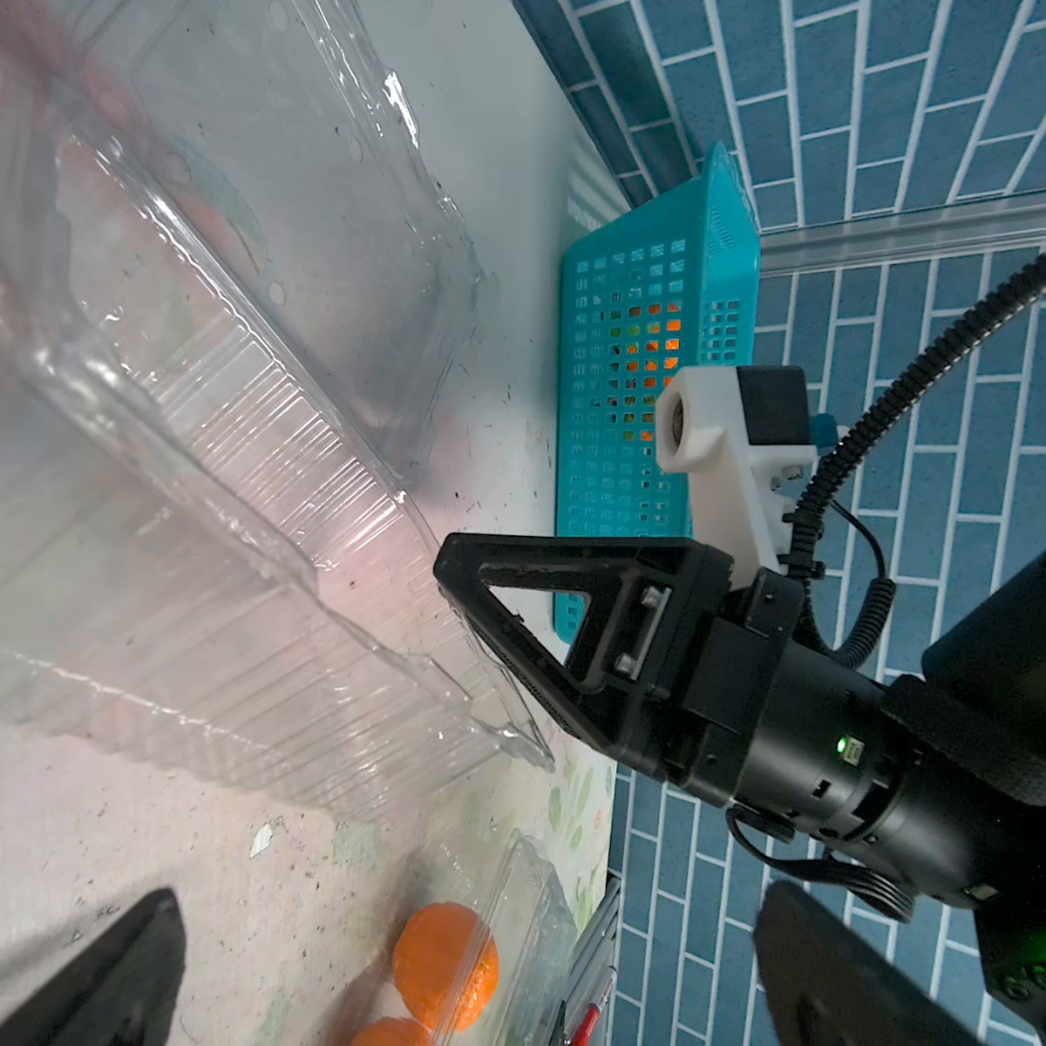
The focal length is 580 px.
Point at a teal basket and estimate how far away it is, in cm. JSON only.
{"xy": [661, 274], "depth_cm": 37.5}
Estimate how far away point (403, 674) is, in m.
0.313
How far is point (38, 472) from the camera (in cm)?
15.9
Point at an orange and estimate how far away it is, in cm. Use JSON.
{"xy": [440, 939], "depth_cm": 31.5}
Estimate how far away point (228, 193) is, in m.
0.198
